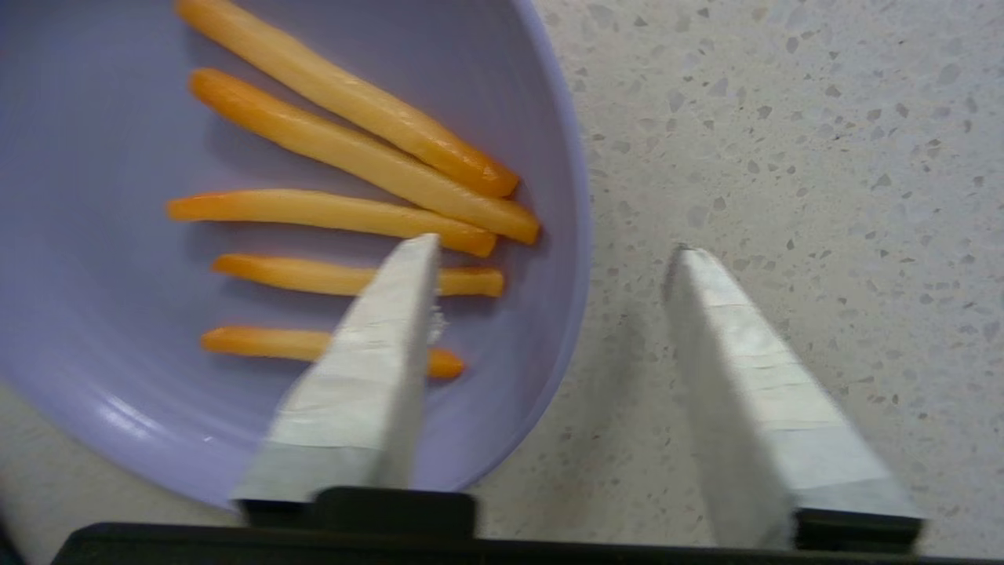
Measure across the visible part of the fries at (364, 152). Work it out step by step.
Real size: about 1.1 cm
Edges: (355, 176), (371, 138)
Size in the image = sqrt((371 - 355)^2 + (176 - 138)^2) = 41 px
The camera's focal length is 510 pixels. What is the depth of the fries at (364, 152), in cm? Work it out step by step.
Distance from the camera = focal length * real size / size in the image = 510 * 1.1 / 41 = 13.7 cm
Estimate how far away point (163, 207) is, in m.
0.164
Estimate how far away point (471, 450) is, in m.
0.155
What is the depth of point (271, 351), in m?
0.169
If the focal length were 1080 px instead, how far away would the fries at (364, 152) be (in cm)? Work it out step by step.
Distance from the camera = focal length * real size / size in the image = 1080 * 1.1 / 41 = 29.0 cm
